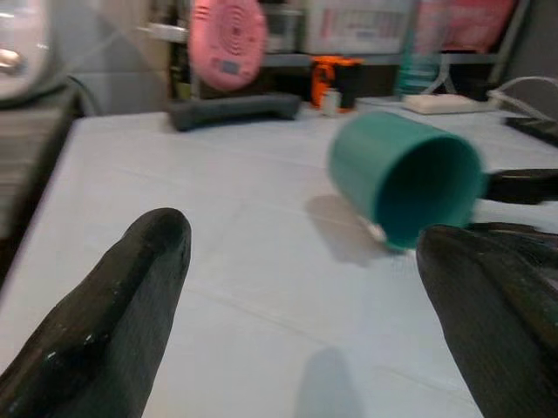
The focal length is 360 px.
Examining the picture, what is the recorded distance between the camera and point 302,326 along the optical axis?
0.188 m

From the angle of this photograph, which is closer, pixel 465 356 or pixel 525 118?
pixel 465 356

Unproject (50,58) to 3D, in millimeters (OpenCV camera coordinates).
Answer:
(-397, -256, 588)

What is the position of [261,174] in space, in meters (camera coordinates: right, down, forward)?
(-0.023, -0.035, 0.366)

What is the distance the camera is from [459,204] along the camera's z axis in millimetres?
243

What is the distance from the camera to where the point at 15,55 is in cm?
54.5

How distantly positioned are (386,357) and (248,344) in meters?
0.069

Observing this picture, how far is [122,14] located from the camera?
0.832 meters

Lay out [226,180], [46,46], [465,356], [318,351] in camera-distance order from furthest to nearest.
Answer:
1. [46,46]
2. [226,180]
3. [318,351]
4. [465,356]

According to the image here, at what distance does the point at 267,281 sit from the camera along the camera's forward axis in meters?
0.218

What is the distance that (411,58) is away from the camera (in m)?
0.683

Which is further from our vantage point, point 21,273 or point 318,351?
point 21,273

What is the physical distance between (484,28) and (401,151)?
802 millimetres

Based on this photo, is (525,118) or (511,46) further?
(511,46)

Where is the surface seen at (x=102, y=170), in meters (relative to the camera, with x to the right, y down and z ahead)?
(-0.192, -0.041, 0.368)

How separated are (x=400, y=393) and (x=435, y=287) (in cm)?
9.2

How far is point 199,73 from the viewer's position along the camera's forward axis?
552 mm

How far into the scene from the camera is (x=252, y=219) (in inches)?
11.25

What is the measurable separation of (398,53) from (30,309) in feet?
2.542

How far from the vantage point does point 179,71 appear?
0.636m

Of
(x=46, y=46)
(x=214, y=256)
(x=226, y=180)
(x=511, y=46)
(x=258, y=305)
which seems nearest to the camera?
(x=258, y=305)

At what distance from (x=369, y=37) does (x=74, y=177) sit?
0.607m

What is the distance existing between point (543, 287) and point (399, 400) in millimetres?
113
